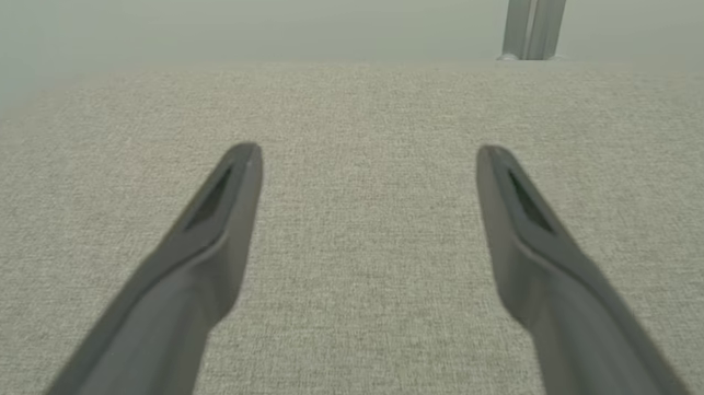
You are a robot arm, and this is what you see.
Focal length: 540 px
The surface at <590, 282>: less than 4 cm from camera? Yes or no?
no
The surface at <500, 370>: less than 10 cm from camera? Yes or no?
no
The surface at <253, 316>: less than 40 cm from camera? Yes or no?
yes
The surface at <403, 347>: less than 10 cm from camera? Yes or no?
no
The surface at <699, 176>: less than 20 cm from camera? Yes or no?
no
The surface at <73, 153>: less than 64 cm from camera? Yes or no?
yes
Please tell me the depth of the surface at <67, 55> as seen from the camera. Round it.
78 cm
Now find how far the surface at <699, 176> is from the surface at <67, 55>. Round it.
82 cm
